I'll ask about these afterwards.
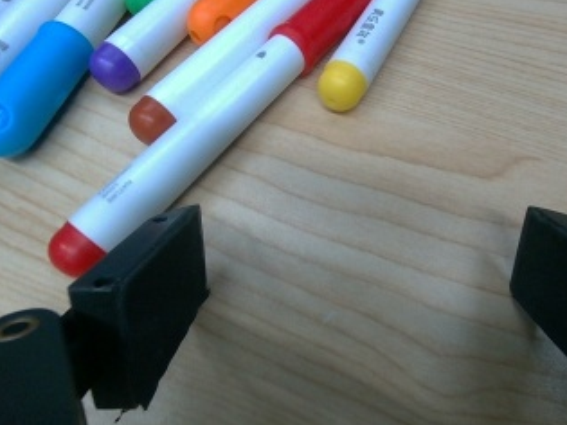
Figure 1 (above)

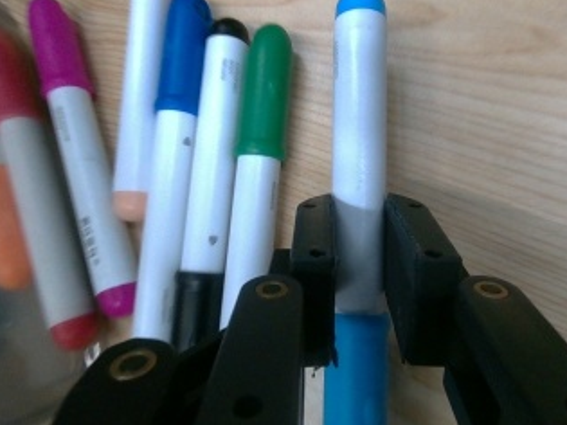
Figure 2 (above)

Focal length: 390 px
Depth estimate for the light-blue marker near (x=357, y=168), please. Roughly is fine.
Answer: around 94 mm
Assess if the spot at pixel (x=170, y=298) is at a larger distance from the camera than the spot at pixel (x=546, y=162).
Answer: yes
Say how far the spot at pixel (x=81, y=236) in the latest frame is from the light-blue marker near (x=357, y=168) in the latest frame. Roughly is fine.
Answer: around 106 mm
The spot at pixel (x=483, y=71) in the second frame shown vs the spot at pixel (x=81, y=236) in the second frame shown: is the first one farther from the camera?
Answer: no
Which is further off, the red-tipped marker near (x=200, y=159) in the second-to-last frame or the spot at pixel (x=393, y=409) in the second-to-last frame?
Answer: the red-tipped marker near (x=200, y=159) in the second-to-last frame
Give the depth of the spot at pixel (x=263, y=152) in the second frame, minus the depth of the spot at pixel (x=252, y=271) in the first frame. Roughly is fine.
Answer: 21 mm
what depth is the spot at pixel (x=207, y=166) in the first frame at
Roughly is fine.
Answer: around 117 mm
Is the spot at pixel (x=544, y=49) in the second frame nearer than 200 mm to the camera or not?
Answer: yes
